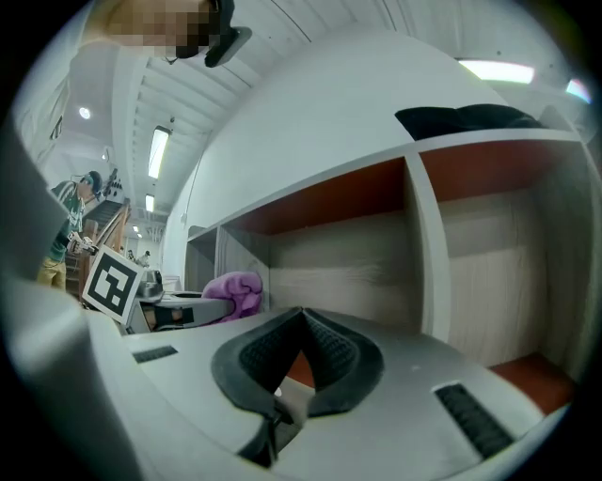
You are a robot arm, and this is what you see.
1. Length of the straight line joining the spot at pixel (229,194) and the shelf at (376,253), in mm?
624 mm
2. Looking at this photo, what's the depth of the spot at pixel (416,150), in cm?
8.4 cm
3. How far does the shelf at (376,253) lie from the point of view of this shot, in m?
0.212 m
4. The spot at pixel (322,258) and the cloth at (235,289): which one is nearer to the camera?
the cloth at (235,289)
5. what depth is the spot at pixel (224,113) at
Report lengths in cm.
135.6 cm
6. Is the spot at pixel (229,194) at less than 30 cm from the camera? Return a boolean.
false
